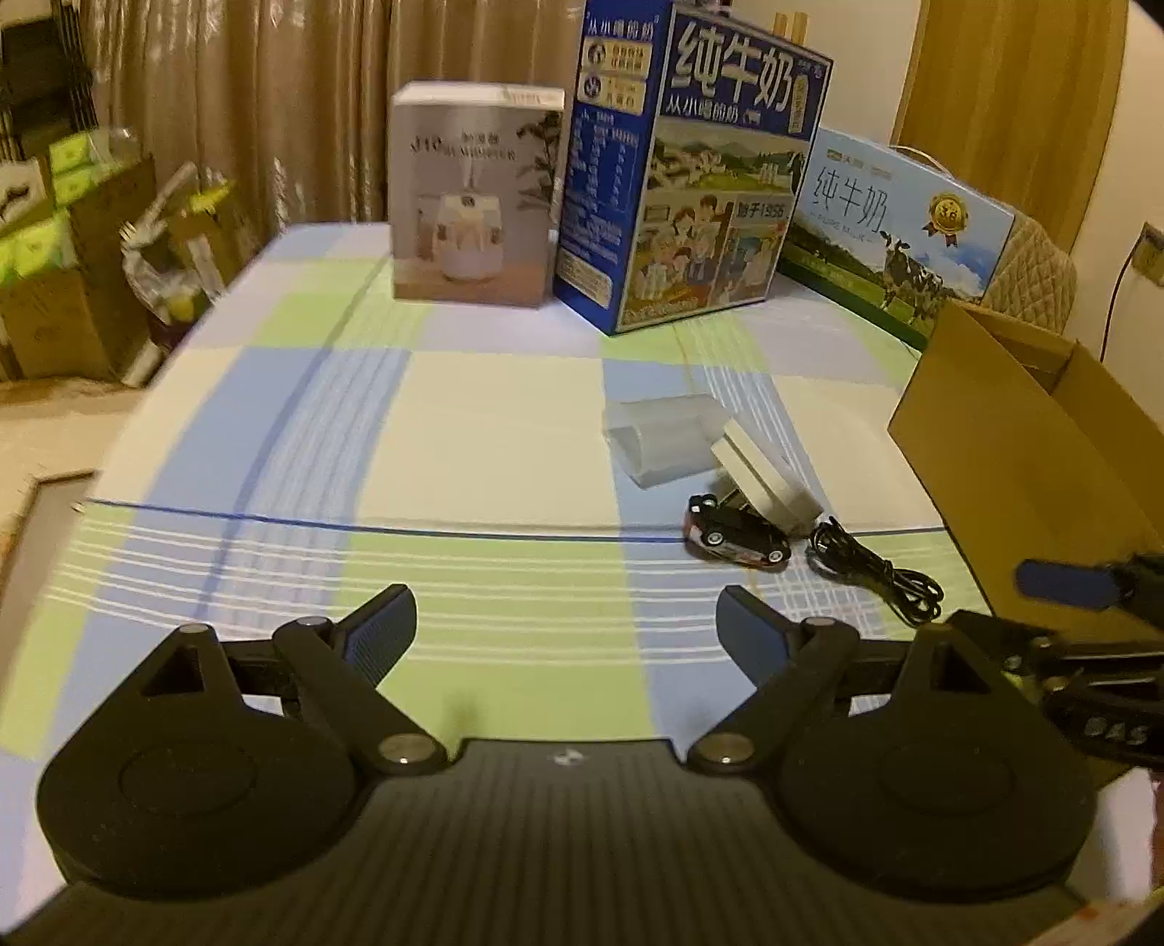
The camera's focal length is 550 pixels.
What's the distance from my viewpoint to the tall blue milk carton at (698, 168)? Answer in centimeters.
37 centimeters
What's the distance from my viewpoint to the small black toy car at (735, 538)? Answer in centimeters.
27 centimeters
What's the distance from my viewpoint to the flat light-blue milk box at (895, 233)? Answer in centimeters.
48 centimeters
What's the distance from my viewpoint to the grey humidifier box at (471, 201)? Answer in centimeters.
39 centimeters
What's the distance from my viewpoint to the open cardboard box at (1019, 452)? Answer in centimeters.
25 centimeters
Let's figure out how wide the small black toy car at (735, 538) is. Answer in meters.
0.03 meters
